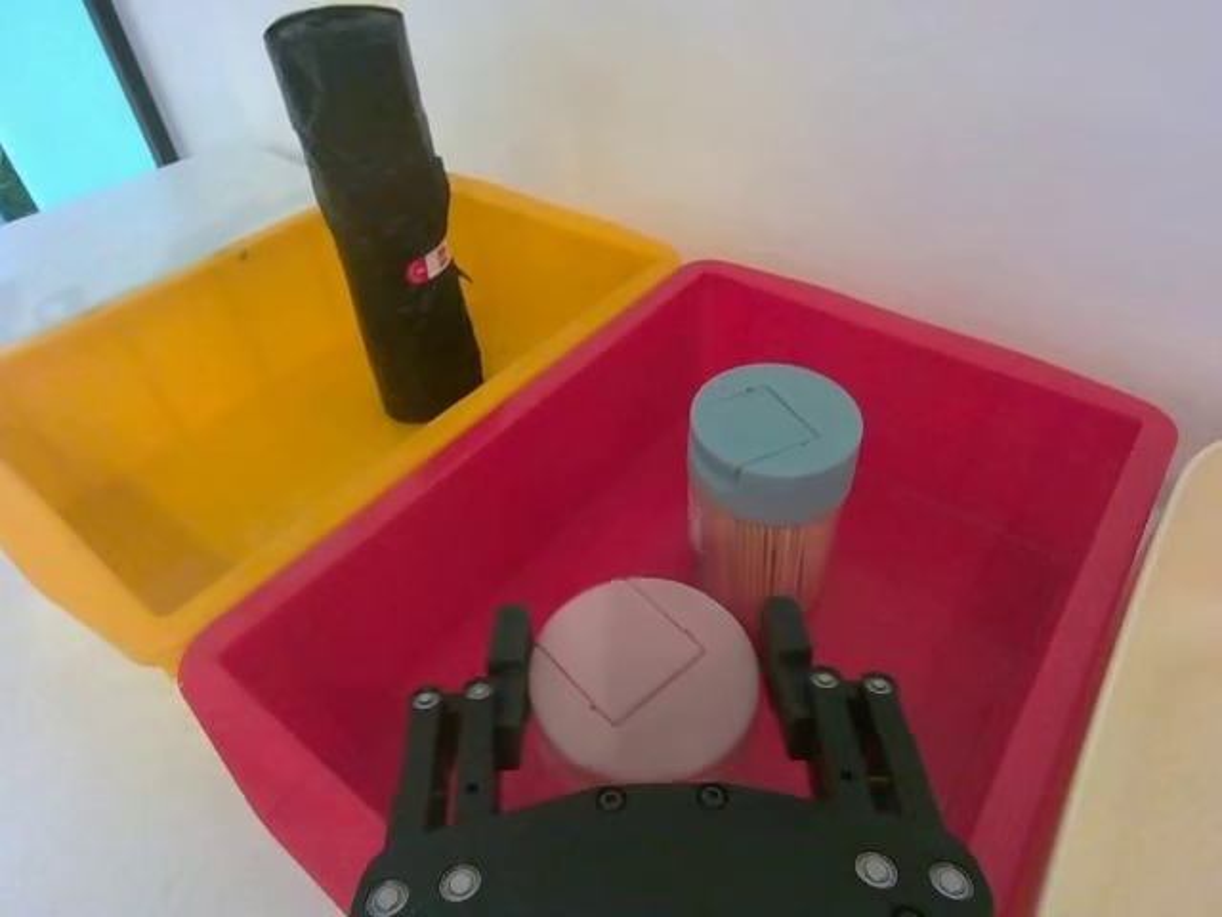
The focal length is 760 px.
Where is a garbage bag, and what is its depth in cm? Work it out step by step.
Position in the image: (377, 209)
Opposite edges: (328, 228), (450, 188)
Size in pixels = √((450 − 328)² + (228 − 188)²) = 128 px
Physical size ≈ 4.8 cm
Distance = focal length × physical size ÷ size in pixels = 760 × 4.8 ÷ 128 = 28.5 cm
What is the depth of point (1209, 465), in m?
0.212
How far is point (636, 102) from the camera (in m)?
0.357
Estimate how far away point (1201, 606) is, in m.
0.254
